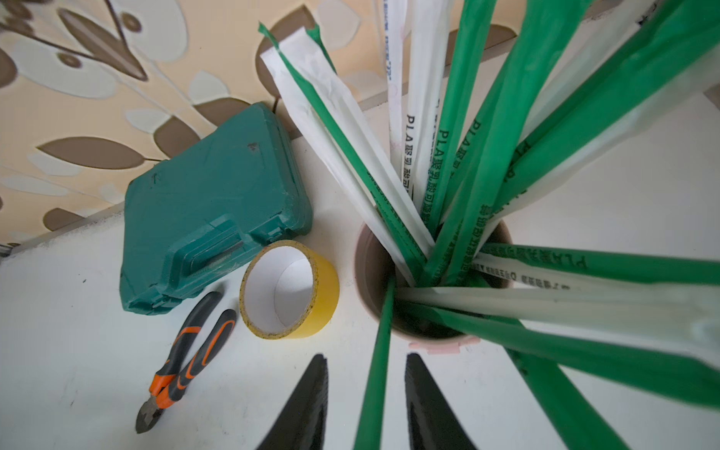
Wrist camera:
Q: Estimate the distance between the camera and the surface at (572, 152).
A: About 0.087m
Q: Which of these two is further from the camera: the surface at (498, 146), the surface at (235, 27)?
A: The surface at (235, 27)
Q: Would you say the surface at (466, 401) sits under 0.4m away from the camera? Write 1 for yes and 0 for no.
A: 1
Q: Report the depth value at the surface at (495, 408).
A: About 0.209m
